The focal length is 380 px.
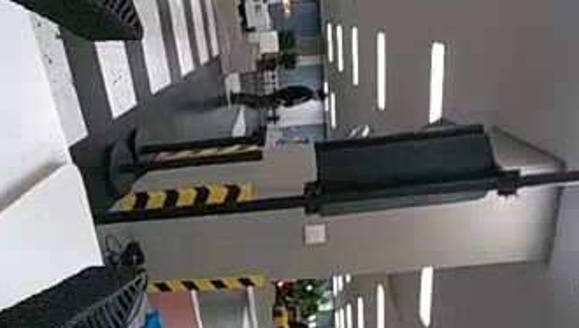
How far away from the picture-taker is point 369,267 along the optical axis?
8.213ft

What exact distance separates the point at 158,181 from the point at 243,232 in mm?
633

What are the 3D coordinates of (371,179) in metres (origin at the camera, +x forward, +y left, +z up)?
(1.555, -0.330, -0.063)

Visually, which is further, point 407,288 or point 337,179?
point 407,288

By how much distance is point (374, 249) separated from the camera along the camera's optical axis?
2.468 meters

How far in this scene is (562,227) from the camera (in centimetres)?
239.3

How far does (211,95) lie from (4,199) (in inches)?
195.47

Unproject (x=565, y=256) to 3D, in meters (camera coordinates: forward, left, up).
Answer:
(2.405, -1.732, -0.583)

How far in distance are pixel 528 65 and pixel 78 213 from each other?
9.274 ft

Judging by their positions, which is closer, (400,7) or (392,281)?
(400,7)

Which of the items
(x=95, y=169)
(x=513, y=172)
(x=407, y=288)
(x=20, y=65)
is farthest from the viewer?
(x=407, y=288)

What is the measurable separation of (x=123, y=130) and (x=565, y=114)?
8.868ft

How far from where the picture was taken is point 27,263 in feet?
1.416

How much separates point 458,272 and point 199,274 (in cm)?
293.4

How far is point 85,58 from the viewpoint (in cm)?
201.4

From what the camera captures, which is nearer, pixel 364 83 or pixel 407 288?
pixel 407 288

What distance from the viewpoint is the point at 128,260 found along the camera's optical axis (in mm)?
2282

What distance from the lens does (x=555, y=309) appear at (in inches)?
100.95

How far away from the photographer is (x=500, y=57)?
2.824 m

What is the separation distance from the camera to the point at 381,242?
245.5 cm

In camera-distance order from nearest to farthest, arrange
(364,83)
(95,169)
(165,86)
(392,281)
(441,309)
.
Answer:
(95,169) → (165,86) → (441,309) → (392,281) → (364,83)

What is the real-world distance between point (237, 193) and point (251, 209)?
0.833 meters

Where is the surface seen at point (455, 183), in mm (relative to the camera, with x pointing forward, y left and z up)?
(1489, -645, -74)
